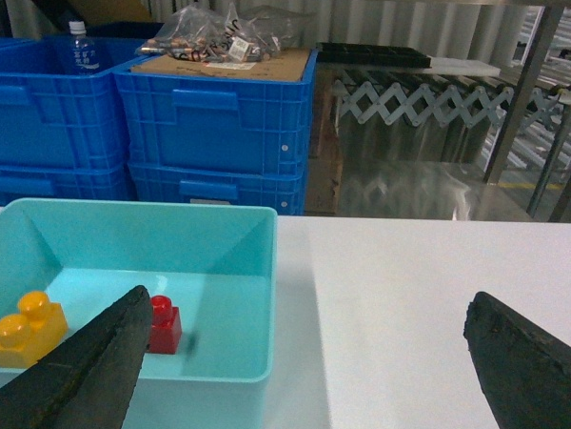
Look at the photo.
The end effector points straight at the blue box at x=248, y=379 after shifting 25 mm to the left and 145 mm down.
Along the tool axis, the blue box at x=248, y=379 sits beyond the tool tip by 84 mm.
